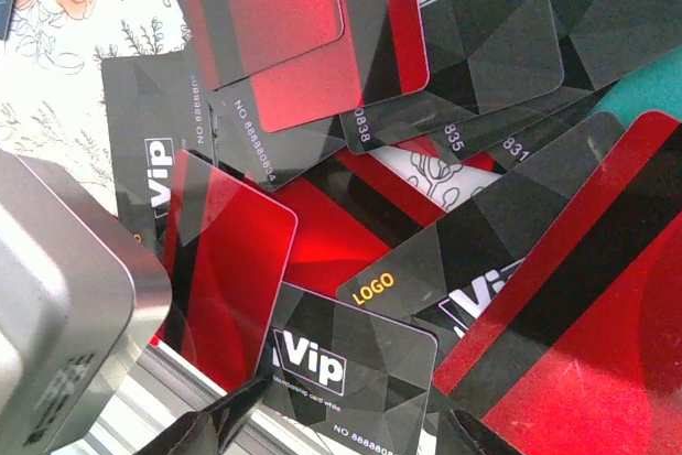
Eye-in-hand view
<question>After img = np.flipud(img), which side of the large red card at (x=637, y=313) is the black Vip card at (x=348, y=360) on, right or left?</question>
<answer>Left</answer>
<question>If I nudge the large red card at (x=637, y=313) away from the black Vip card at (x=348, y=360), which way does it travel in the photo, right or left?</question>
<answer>Right</answer>
